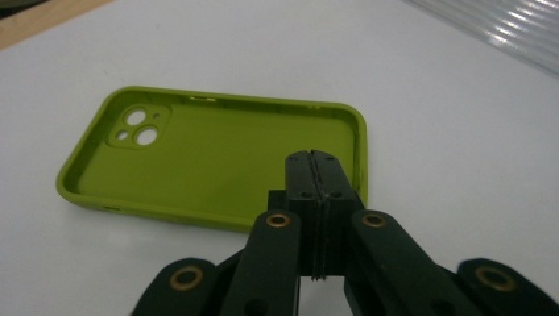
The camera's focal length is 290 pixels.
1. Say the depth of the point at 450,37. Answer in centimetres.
20.1
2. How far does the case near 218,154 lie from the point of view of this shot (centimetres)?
16.0
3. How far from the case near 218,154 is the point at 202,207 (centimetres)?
3.1
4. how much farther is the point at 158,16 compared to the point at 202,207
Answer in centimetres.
9.1
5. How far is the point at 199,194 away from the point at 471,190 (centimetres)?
13.7
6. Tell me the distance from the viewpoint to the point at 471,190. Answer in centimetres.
14.2
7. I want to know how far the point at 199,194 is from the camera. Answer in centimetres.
14.8
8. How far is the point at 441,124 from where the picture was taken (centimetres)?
16.3
